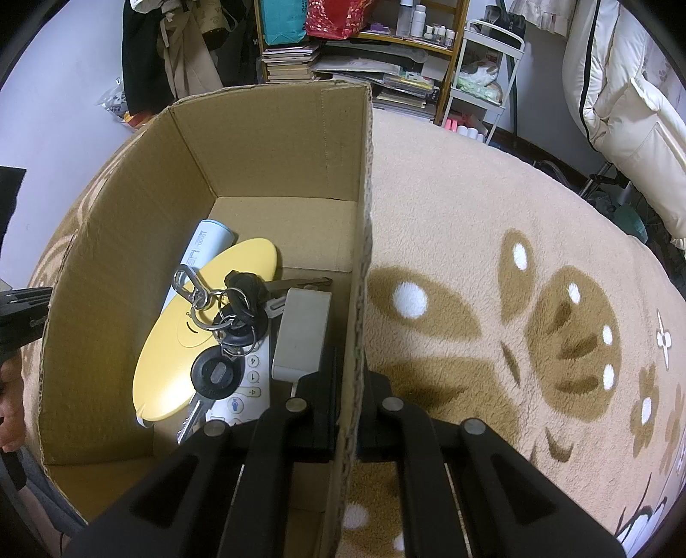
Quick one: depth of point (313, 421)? That's 73 mm.
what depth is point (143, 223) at That's 137 mm.
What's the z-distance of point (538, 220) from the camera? Maybe 235 mm.
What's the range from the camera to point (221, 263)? It's 165 mm away.
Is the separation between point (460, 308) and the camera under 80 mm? no
